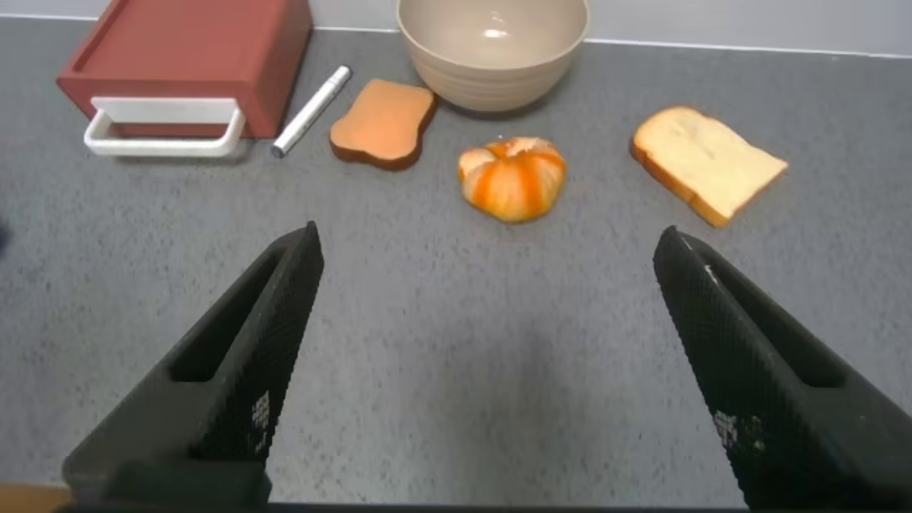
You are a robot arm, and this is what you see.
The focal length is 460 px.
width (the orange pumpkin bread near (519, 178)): 3.8 inches
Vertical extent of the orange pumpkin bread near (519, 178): 1.8 inches
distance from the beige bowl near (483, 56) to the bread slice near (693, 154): 10.4 inches
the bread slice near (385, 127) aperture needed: 3.4 inches
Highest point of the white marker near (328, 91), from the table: 0.6 inches
